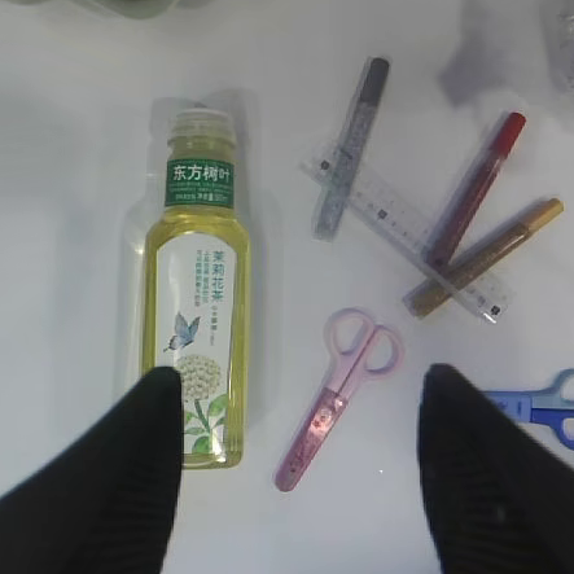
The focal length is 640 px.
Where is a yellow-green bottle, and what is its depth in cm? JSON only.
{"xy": [196, 307], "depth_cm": 34.8}
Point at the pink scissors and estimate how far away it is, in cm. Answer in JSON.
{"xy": [351, 369], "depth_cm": 42.0}
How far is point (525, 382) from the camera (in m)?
0.440
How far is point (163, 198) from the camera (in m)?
0.412
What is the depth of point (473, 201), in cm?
43.6
